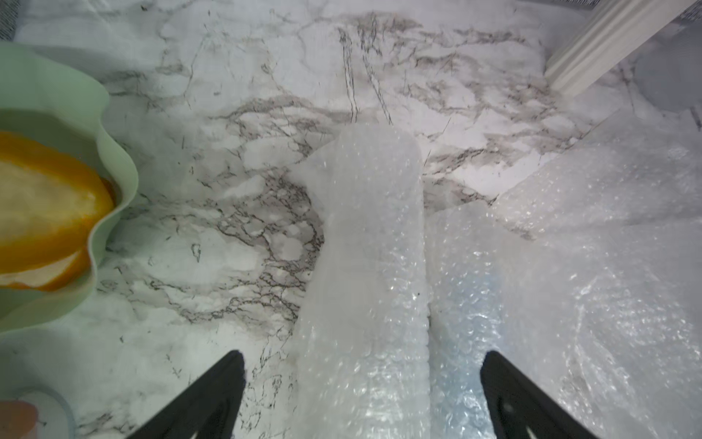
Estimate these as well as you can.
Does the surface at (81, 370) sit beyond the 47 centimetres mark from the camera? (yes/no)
no

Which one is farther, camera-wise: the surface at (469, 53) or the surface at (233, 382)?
the surface at (469, 53)

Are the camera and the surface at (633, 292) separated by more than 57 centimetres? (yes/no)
no

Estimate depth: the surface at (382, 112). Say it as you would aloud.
twenty-seven centimetres

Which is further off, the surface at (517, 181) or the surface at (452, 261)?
the surface at (517, 181)

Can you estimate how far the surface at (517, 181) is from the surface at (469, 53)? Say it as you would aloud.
sixteen centimetres

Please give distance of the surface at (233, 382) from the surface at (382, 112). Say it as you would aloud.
twenty-six centimetres

